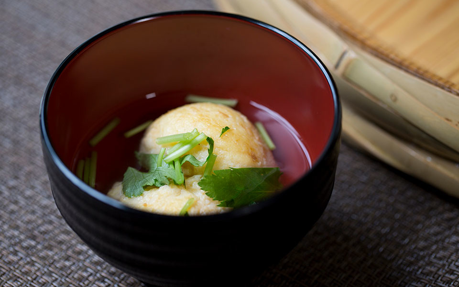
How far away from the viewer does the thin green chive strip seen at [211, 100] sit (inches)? 12.4 in.
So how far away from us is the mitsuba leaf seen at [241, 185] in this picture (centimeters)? 26.1 cm.
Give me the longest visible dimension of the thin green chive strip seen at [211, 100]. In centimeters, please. 2.4 cm.
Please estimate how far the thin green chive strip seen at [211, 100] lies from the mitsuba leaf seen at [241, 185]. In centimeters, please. 6.6 cm.
